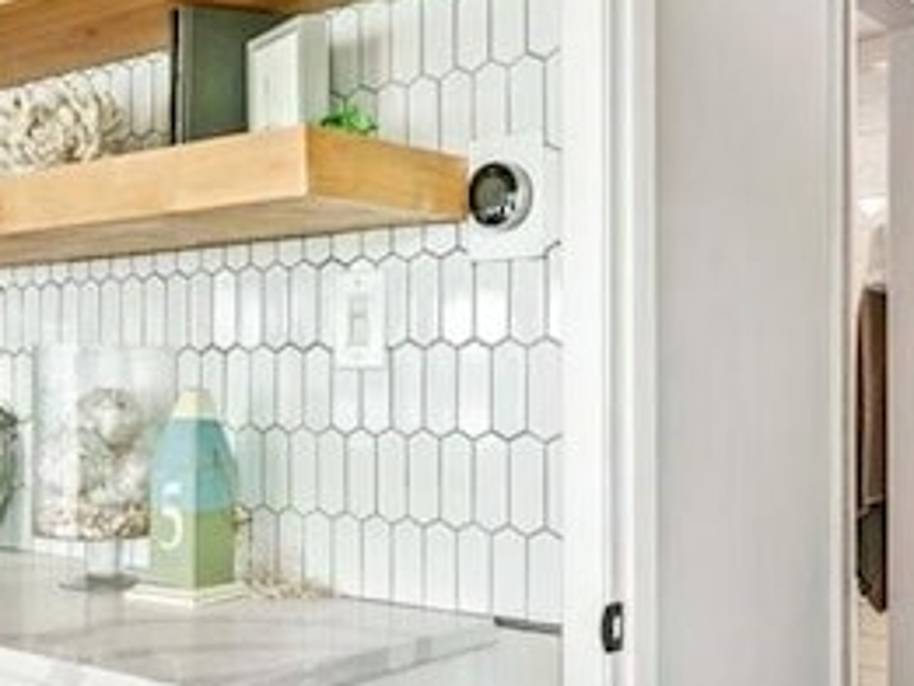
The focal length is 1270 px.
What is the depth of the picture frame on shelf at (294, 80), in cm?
153.2
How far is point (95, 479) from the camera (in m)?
1.82
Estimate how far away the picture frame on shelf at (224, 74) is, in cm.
162.4
